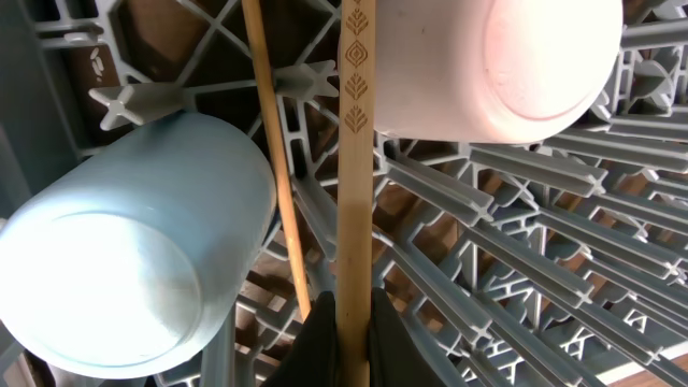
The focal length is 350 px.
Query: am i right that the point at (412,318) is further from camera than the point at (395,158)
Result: Yep
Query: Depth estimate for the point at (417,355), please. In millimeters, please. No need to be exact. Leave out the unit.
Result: 60
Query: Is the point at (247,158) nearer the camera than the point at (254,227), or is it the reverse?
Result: point at (254,227)
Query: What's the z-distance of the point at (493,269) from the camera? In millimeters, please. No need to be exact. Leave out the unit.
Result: 242
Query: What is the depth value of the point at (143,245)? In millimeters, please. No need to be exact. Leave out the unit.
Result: 82
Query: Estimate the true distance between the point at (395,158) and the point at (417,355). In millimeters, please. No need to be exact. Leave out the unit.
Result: 141
